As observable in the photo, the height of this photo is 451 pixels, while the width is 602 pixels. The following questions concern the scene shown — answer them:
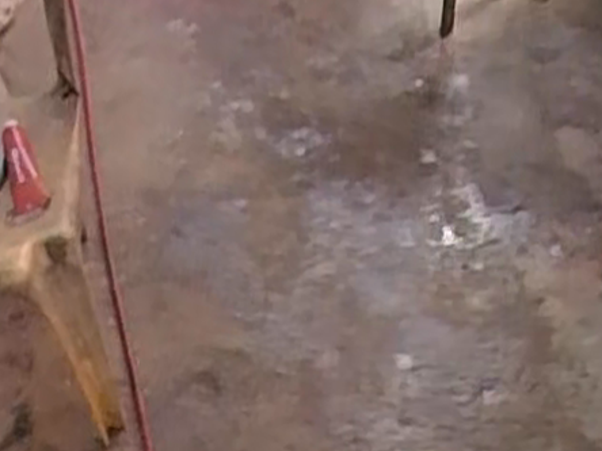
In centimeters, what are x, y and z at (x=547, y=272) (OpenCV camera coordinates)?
(39.9, 7.7, 171.0)

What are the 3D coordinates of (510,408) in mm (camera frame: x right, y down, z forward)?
(308, 268, 1553)

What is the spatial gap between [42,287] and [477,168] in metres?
0.881

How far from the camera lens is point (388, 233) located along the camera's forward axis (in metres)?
1.789

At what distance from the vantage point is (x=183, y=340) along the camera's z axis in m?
1.654

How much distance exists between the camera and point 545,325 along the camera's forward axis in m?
1.653

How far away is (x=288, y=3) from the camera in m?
2.175

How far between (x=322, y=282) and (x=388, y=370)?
0.202m

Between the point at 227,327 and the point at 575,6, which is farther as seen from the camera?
the point at 575,6

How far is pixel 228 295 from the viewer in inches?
66.76

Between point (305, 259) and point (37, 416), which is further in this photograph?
point (305, 259)

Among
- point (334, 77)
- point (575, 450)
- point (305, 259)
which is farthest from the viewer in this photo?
point (334, 77)

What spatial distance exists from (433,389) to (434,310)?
19.4 cm

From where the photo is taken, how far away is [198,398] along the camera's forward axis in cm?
157.0

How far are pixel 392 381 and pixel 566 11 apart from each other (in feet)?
3.417

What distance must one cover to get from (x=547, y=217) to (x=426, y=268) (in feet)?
0.737

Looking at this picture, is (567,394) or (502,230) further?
(502,230)

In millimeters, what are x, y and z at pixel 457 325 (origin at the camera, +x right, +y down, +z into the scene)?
(247, 158, 1665)

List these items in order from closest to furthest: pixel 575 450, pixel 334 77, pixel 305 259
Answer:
1. pixel 575 450
2. pixel 305 259
3. pixel 334 77

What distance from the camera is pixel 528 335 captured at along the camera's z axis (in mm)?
1639

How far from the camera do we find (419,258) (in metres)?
1.766

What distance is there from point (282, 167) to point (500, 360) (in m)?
0.520

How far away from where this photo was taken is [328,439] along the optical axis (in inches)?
60.06
